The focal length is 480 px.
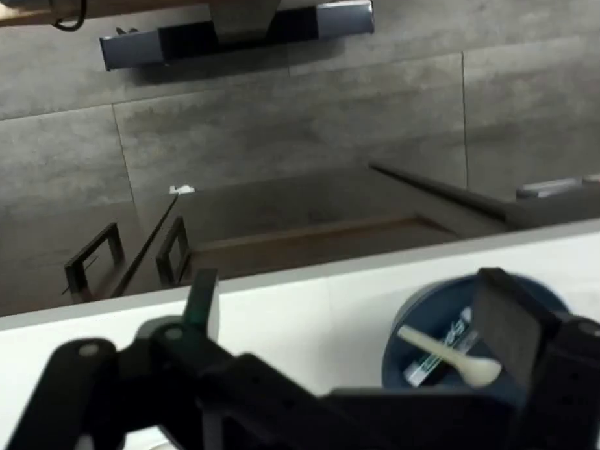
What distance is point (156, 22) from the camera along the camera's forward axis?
3.634ft

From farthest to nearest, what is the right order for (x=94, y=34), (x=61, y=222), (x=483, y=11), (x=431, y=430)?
(x=483, y=11) → (x=94, y=34) → (x=61, y=222) → (x=431, y=430)

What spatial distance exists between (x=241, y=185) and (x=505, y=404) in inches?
44.63

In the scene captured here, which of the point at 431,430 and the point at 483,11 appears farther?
the point at 483,11

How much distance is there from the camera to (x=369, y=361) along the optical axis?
1.558 ft

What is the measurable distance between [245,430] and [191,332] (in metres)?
0.04

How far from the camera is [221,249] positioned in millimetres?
667

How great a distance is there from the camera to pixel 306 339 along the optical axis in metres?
0.46

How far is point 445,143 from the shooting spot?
128.6cm

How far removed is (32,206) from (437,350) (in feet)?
3.75

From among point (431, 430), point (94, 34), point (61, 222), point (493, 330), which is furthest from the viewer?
point (94, 34)

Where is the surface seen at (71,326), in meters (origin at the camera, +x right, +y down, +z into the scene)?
(-0.214, 0.096, 0.430)

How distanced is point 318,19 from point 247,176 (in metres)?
0.42

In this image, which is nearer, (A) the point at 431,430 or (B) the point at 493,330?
(A) the point at 431,430

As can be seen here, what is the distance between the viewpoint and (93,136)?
118.7 cm

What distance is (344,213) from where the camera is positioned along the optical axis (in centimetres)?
77.2

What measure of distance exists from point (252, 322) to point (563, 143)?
91.2cm

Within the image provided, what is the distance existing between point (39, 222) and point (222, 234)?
574 mm

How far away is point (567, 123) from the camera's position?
130.6 cm

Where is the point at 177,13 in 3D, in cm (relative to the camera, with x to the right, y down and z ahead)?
(-29.0, -50.0, 110.7)

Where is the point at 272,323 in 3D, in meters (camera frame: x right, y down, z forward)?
(-0.027, 0.094, 0.453)

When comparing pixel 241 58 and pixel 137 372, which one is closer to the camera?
pixel 137 372

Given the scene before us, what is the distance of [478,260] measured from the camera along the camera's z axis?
18.27 inches
